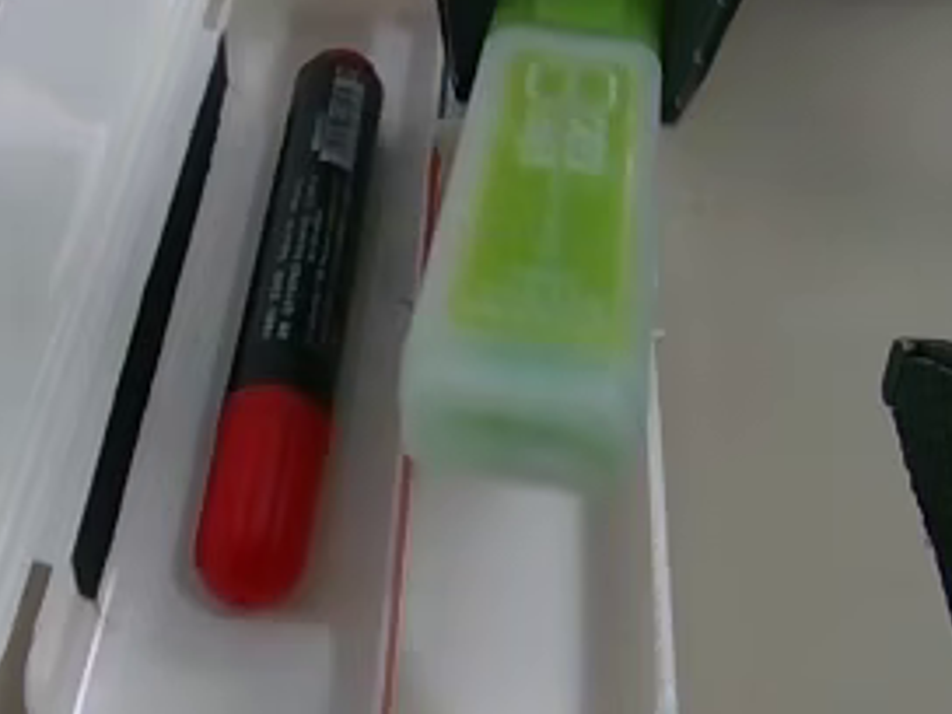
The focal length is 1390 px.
To bring the red marker located at (271,453) to the lime-green marker located at (526,341), is the motion to the right or to the left in the image?
right
Would a 0.04 metres gap between the fingers be too small for the red marker located at (271,453)? True or false?
False.
With the lime-green marker located at (526,341) as the fixed target, is the red marker located at (271,453) moved down or up in the image?
up
